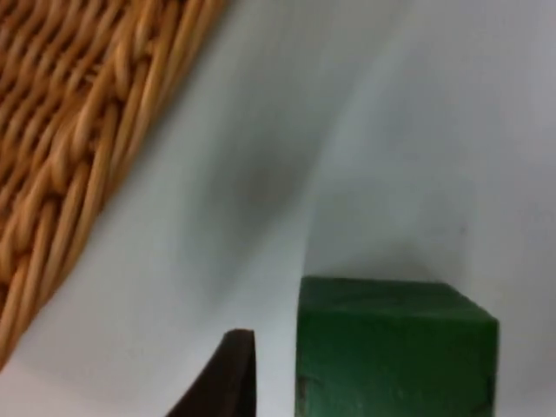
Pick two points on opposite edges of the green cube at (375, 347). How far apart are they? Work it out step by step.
Real size ≈ 4.8 cm
Edge pixels: (296, 346), (498, 349)
Size in pixels = √((498 − 296)² + (349 − 346)²) = 202 px
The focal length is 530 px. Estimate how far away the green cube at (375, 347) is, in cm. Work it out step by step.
Depth = focal length × real size ÷ size in pixels = 530 × 4.8 ÷ 202 = 12.6 cm
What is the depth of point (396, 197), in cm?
17.5
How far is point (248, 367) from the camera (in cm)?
10.0
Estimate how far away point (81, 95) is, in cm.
16.9
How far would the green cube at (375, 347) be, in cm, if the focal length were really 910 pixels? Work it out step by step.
Depth = focal length × real size ÷ size in pixels = 910 × 4.8 ÷ 202 = 21.6 cm
